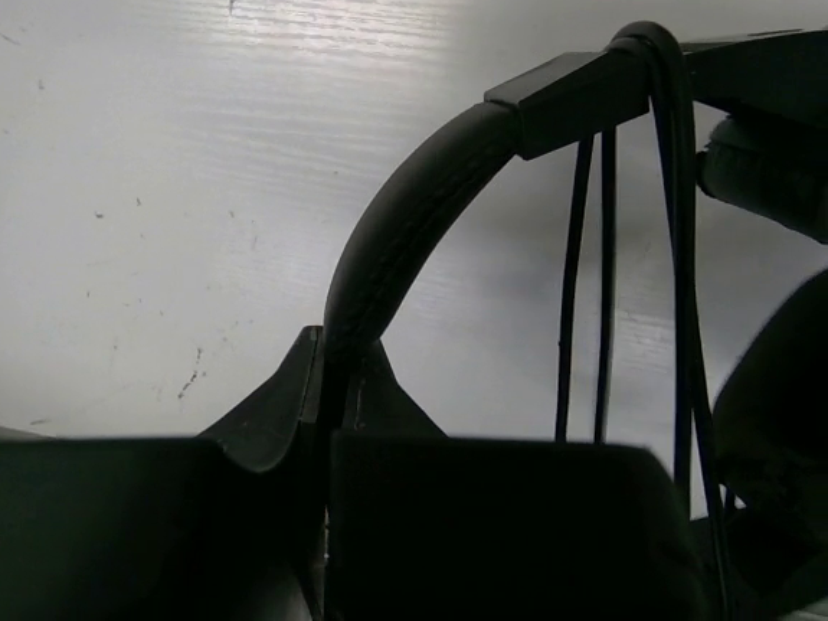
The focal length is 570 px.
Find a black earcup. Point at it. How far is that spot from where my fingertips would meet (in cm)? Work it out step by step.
Where the fingertips would meet: at (344, 343), depth: about 14.9 cm
Black earcup: at (762, 163), depth: about 12.2 cm
Ahead = object depth - fingertip depth = 12.2 - 14.9 = -2.7 cm
Right of the fingertips: about 9.3 cm
Down from the fingertips: about -4.2 cm
Distance = sqrt(ahead^2 + right^2 + down^2) = sqrt((-2.7)^2 + 9.3^2 + (-4.2)^2) = 10.6 cm
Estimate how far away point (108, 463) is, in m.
0.03
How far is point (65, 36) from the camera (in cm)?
26.5
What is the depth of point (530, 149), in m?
0.11
